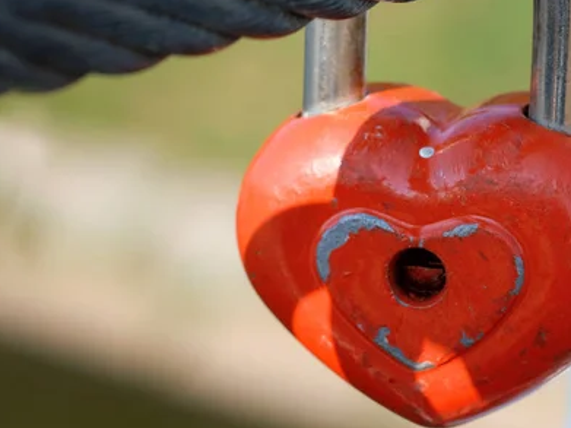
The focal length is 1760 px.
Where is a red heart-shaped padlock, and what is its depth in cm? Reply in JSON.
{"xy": [446, 247], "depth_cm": 23.4}
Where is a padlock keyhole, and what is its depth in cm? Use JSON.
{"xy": [418, 275], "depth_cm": 24.2}
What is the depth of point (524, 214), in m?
0.231
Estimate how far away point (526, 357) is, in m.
0.237
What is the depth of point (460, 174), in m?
0.233
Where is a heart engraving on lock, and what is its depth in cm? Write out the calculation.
Pixel: (419, 282)
Edge pixels: (317, 268), (517, 295)
Size in the image = √((517 - 317)² + (295 - 268)²) = 202 px
Actual size ≈ 2.7 cm
Distance = focal length × actual size / size in the image = 1760 × 2.7 / 202 = 23.5 cm
